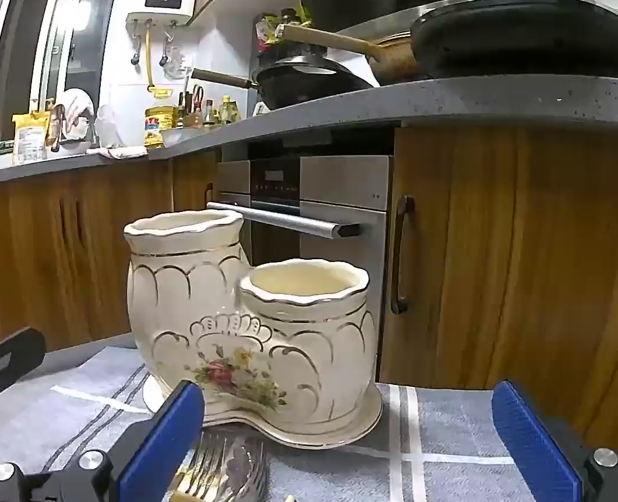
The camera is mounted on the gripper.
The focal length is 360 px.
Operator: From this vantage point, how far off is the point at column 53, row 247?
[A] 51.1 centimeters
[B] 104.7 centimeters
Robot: B
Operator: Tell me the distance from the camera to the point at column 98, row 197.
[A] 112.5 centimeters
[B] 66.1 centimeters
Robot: A
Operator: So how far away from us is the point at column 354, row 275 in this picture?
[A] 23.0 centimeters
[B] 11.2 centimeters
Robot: A
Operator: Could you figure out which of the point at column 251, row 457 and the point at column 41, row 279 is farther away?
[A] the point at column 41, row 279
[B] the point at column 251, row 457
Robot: A
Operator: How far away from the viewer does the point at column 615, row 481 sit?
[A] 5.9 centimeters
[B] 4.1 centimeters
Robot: B
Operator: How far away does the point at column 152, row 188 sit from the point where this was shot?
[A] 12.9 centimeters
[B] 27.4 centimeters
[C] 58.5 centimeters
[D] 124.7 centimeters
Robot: D
